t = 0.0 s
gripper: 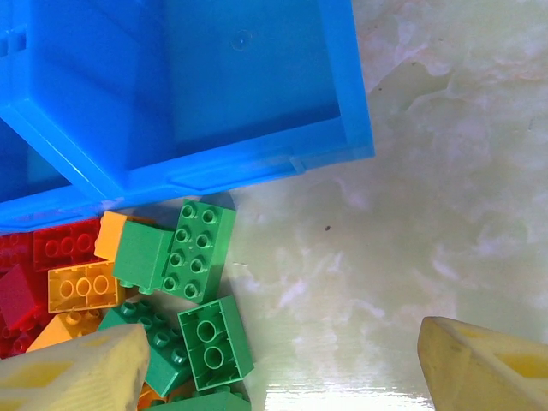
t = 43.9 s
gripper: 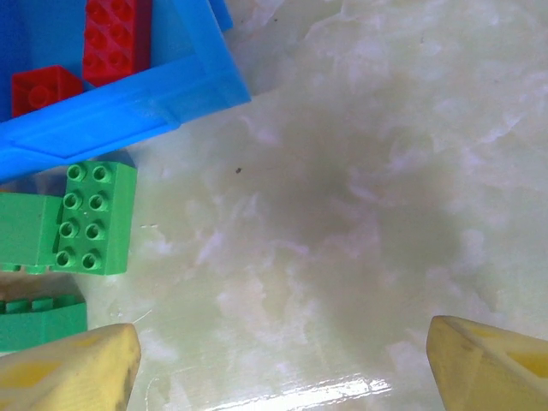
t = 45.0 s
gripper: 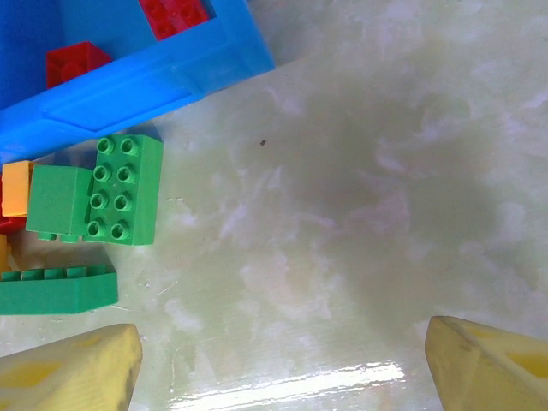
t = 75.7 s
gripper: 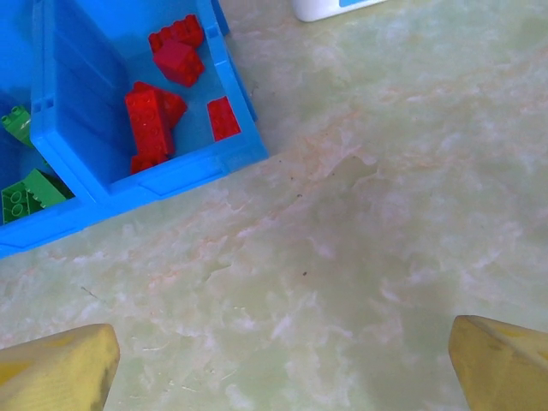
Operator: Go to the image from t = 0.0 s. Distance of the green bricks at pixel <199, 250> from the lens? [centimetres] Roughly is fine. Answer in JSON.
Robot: {"answer_cm": 21}
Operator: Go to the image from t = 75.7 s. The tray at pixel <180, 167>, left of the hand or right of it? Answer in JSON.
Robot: {"answer": "left"}
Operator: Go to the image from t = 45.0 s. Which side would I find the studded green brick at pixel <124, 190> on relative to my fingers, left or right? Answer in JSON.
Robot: {"answer": "left"}
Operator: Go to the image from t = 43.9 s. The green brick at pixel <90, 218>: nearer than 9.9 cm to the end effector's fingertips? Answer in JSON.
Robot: {"answer": false}
